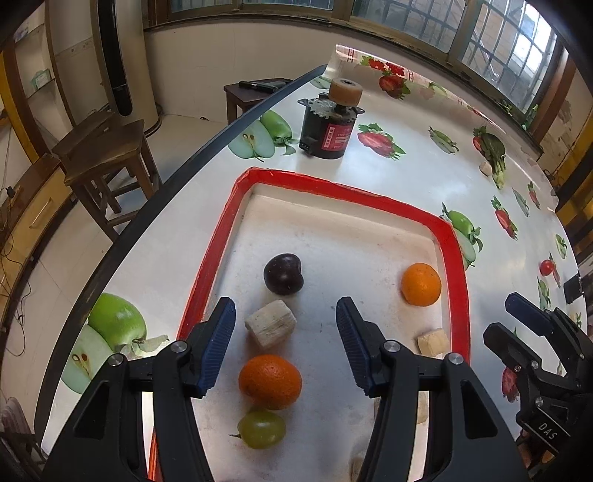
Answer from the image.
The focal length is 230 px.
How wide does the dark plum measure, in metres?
about 0.025 metres
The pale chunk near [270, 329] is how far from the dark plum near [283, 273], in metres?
about 0.037 metres
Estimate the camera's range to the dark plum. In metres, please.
about 0.145 metres
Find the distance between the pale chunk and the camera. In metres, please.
about 0.126 metres
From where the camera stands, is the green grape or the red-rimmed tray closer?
the green grape
